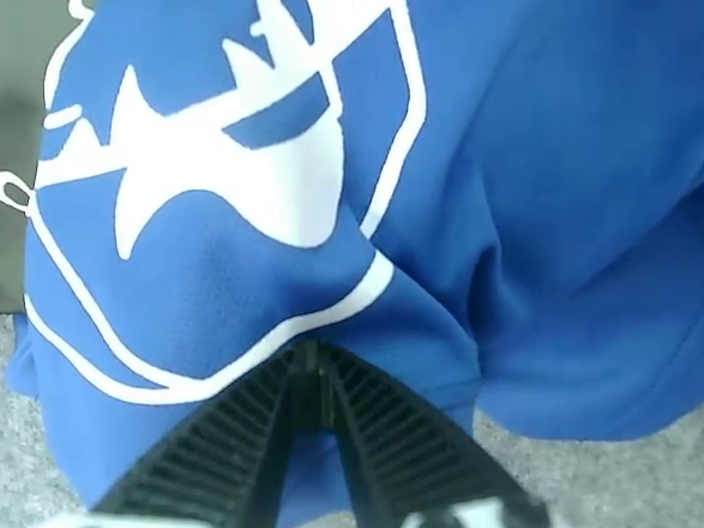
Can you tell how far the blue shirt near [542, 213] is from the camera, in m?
0.132 m

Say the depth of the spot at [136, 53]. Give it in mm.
113 mm

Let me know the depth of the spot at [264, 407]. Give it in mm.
103 mm

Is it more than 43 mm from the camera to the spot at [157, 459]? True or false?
true

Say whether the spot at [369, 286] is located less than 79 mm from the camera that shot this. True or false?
false

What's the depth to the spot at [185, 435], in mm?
93 mm

